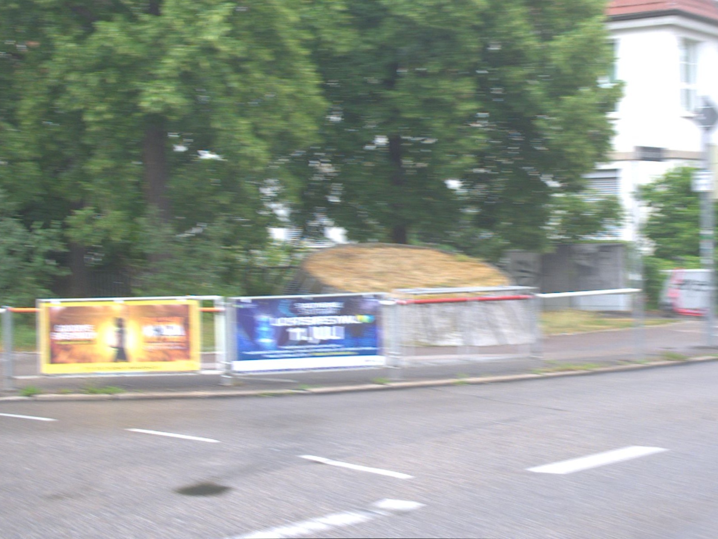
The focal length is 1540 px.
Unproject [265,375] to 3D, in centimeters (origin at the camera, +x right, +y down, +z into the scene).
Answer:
(-112, 126, 1843)

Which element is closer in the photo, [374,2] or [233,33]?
[233,33]

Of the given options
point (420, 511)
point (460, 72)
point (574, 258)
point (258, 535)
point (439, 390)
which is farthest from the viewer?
point (574, 258)

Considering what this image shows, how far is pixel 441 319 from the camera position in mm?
23290

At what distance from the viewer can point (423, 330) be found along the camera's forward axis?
76.1ft

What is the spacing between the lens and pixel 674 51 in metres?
47.8

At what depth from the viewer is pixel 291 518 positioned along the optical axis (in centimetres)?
890

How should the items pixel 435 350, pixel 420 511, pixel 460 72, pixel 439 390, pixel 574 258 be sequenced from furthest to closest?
pixel 574 258 > pixel 460 72 > pixel 435 350 > pixel 439 390 > pixel 420 511

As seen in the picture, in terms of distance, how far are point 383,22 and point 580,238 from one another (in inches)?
292

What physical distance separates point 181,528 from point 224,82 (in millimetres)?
15415

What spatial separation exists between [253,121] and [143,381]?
21.5 feet

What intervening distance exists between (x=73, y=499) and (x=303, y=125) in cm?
1658

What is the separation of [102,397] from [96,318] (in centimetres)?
106

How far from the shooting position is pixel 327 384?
59.4 feet

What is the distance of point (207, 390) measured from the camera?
700 inches

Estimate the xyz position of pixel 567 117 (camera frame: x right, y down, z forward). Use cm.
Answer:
(405, -292, 2980)

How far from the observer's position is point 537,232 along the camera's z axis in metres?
31.7

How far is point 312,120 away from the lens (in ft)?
85.1

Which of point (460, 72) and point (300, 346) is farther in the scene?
point (460, 72)

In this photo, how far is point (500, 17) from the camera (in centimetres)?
3029

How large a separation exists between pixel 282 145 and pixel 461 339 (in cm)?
598

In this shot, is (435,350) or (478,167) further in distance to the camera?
(478,167)

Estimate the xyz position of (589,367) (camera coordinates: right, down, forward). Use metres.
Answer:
(2.95, 1.24, 19.67)
